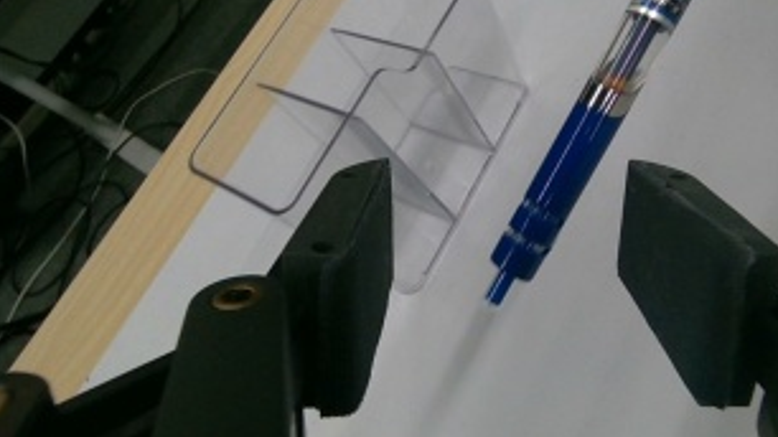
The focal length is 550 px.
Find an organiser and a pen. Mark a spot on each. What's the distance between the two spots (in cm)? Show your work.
Organiser: at (377, 95), depth ≈ 20.0 cm
Pen: at (593, 110), depth ≈ 12.5 cm
Difference in the image plane ≈ 6.4 cm
Depth difference = 20.0 − 12.5 = 7.5 cm
Straight-line distance = √(difference in the image plane² + depth difference²) = √(6.4² + 7.5²) = 9.9 cm
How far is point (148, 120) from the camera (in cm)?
153.6
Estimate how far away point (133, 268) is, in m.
0.378
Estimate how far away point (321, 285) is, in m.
0.073
